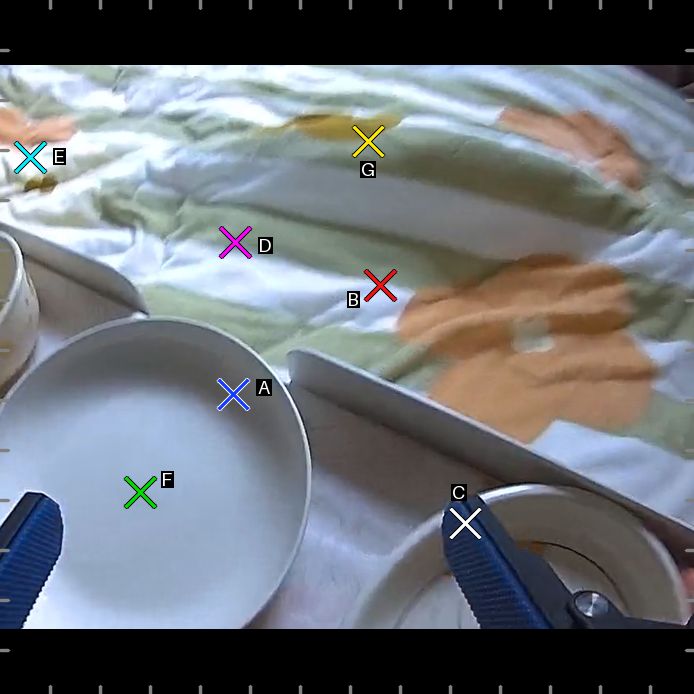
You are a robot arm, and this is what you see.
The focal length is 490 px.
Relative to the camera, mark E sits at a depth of five hundred eighty-five millimetres.
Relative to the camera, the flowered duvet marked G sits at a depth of four hundred ninety-one millimetres.
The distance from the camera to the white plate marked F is two hundred six millimetres.
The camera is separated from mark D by five hundred seventeen millimetres.
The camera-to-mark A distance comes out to two hundred twenty-six millimetres.
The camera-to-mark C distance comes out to one hundred one millimetres.
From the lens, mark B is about four hundred ninety millimetres away.
